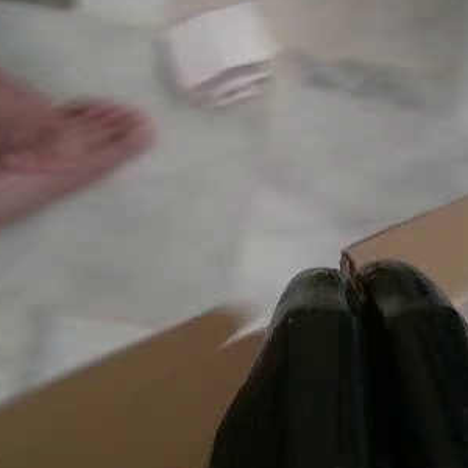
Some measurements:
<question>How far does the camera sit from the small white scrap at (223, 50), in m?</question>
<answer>About 0.695 metres.</answer>
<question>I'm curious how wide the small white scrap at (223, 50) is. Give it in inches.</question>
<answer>About 4.5 inches, judging by the image.</answer>
